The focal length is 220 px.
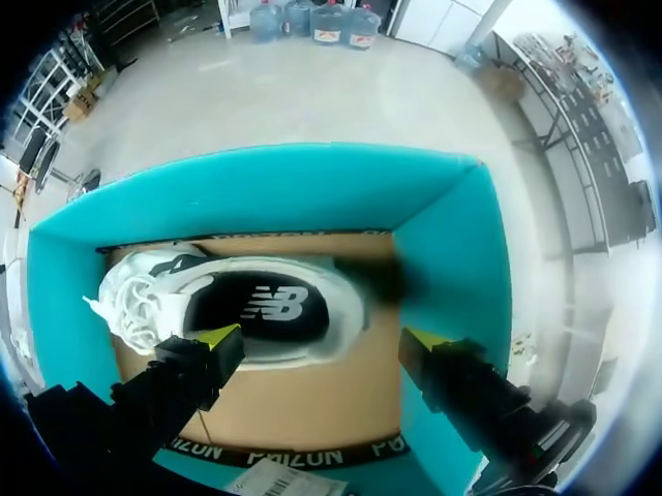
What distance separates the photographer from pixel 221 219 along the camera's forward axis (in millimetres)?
155

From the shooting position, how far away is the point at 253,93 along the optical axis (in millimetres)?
244

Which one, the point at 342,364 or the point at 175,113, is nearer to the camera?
the point at 342,364

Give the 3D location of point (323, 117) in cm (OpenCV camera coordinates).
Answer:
(-0.1, -17.3, 24.6)

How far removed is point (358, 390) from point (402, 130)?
332 millimetres

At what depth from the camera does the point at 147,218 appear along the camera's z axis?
0.127 meters

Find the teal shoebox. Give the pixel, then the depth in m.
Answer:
(455,249), 0.125 m

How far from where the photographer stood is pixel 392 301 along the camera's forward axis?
223 mm

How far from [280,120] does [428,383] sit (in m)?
0.297

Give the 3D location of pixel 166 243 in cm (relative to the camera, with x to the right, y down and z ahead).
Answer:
(-18.0, -0.9, 20.2)

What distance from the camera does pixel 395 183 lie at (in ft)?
0.383

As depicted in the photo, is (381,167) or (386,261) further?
(386,261)

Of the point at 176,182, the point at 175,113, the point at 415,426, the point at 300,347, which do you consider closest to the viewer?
the point at 176,182

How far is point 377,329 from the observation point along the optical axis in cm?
21.8

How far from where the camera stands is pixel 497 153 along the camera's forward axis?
27.8 centimetres

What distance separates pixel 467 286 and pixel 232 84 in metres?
0.389

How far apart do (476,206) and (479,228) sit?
0.52 inches

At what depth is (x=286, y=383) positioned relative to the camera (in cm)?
20.3

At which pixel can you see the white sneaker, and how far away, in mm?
(260, 304), 176 mm
